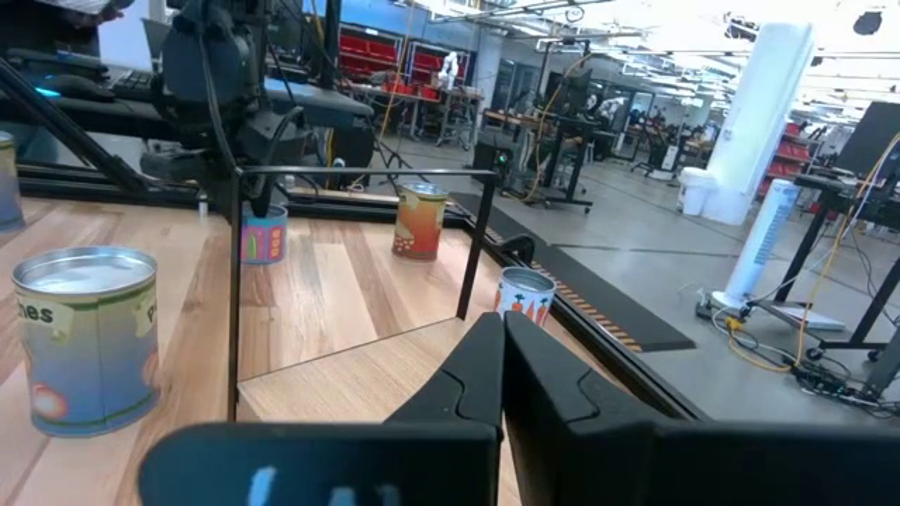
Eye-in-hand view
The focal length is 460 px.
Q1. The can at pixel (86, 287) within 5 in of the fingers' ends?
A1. Nope

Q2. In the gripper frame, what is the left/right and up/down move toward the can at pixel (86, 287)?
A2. Left by 8.7 in and down by 2.0 in

